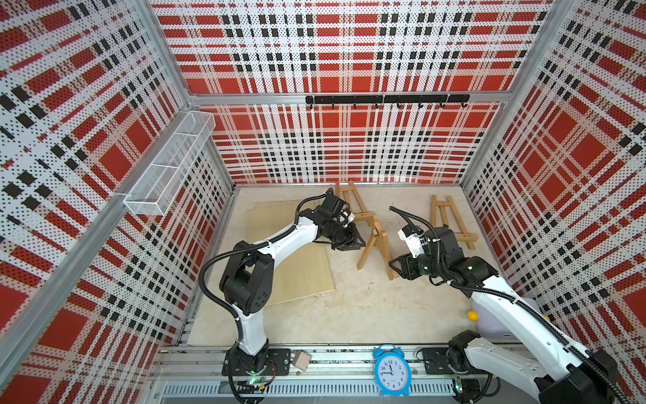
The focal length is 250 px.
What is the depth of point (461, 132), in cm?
105.7
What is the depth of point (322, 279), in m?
0.90
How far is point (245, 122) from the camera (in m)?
1.01
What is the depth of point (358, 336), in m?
0.81
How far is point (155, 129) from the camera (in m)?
0.77
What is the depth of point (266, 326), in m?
0.81
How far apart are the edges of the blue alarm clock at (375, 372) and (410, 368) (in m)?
0.10
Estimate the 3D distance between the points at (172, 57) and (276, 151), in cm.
47.7
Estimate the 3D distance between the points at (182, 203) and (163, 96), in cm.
36.1
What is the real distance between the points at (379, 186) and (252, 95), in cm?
72.0
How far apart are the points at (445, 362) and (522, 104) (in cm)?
91.9
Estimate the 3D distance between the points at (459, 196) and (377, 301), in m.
0.69
